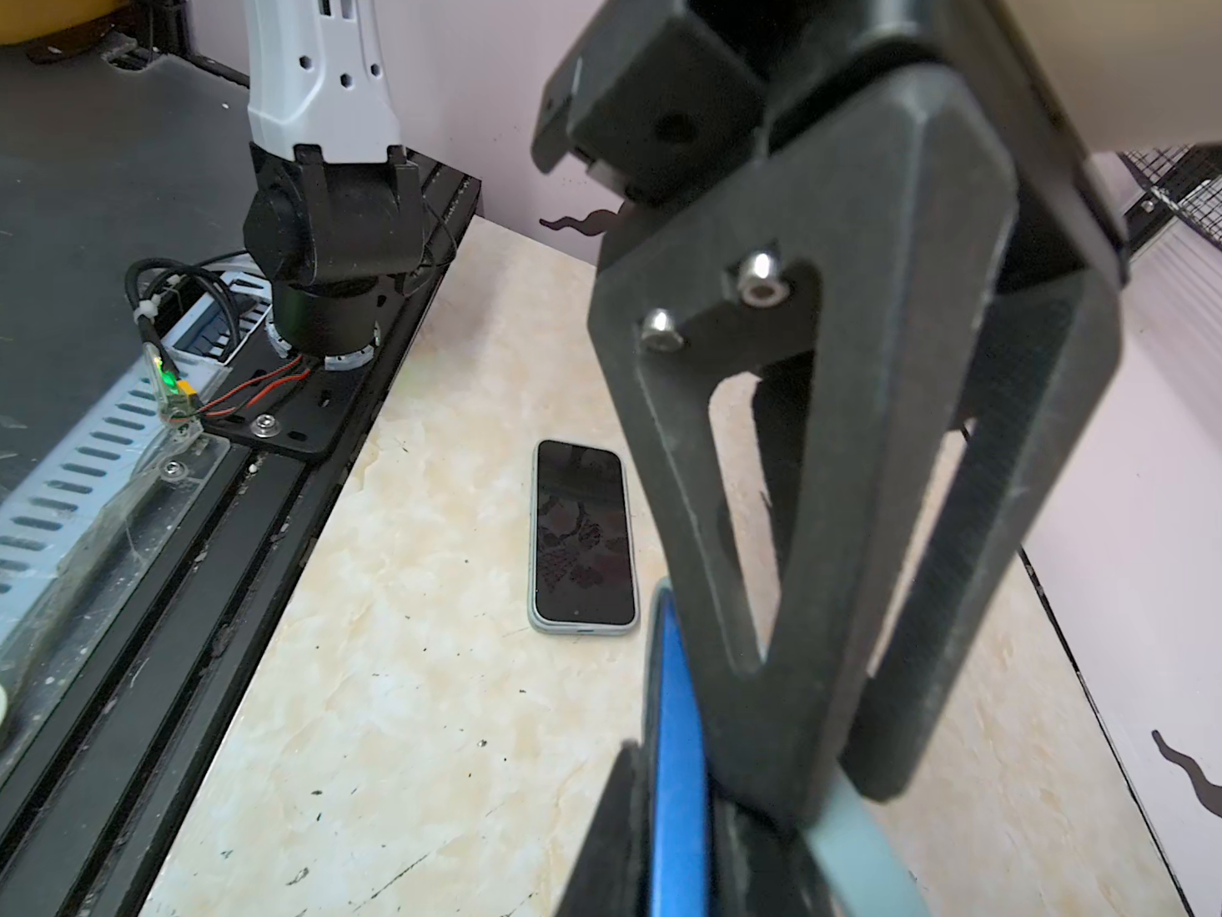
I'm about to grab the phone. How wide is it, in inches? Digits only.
2.8
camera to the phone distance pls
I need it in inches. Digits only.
15.6
